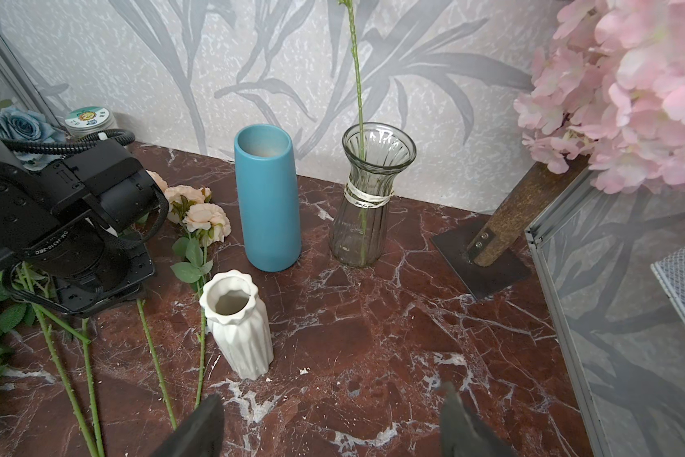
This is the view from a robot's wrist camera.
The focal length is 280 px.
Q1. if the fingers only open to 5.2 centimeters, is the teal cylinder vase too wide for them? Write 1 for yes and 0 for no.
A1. 1

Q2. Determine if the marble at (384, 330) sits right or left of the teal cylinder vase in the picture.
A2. Right.

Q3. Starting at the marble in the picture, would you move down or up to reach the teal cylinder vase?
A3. Up.

